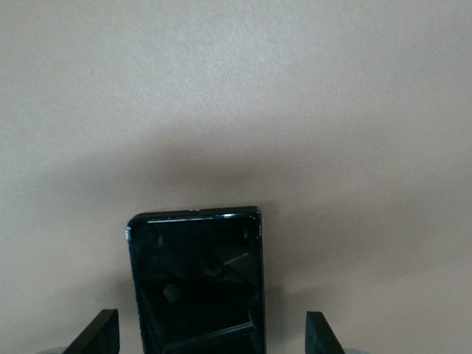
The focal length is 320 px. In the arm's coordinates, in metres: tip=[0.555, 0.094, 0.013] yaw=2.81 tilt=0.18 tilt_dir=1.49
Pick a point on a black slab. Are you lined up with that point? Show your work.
Black slab: at (199, 296)
Where the gripper would land: (213, 313)
Error right in the image ≈ -0.007 m
Error up in the image ≈ 0.010 m
Image right, in the arm's axes = (cos(yaw), sin(yaw)) = (cos(2.81), sin(2.81)) = (-0.946, 0.326)
Image up, in the arm's axes = (-sin(yaw), cos(yaw)) = (-0.326, -0.946)
Move = error right · image right + error up · image up = -0.007 · (-0.946, 0.326) + 0.010 · (-0.326, -0.946) = (0.003, -0.012) m
Target = tip + move = (0.555, 0.094) + (0.003, -0.012) = (0.558, 0.082) m
Length of the move = √(0.003² + (-0.012)²) = 0.012 m
Lined up (within 0.02 m)? 0.012 < 0.02, so yes
